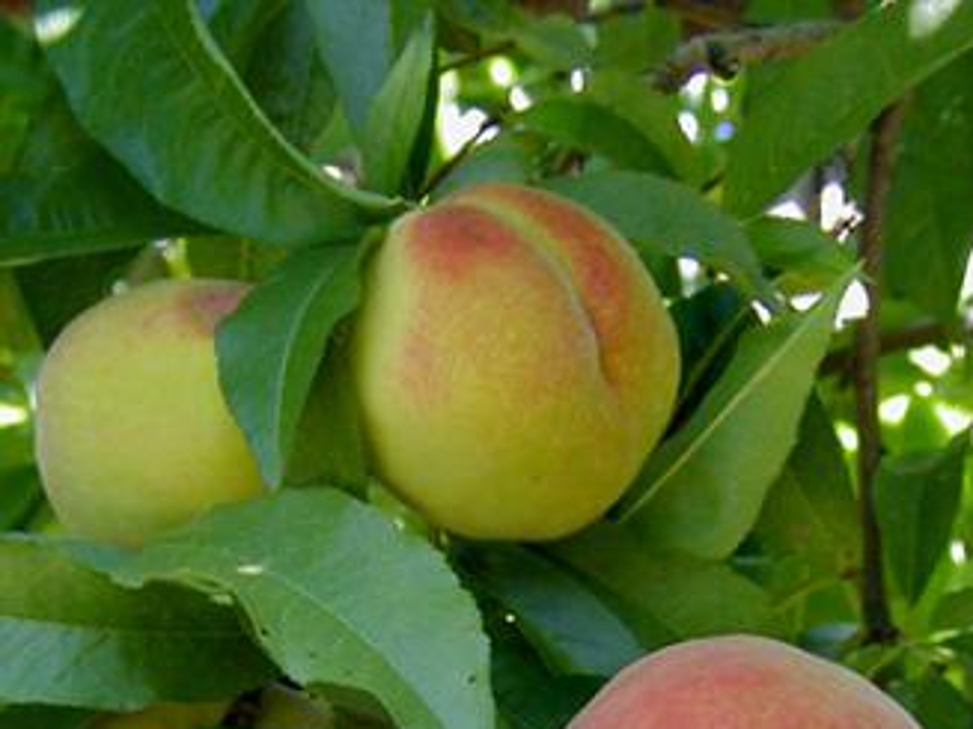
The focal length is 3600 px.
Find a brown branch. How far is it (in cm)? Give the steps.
Pixel: (867, 373)
Endpoints: (867, 635), (885, 111)
Size in the image = sqrt((885 - 867)^2 + (635 - 111)^2) = 524 px
Actual size ≈ 12.8 cm
Distance from the camera = focal length * actual size / size in the image = 3600 * 12.8 / 524 = 87.9 cm
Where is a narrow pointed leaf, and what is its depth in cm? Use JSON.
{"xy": [349, 614], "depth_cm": 62.0}
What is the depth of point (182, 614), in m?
0.683
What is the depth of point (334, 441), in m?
0.693
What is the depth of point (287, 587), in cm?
62.8
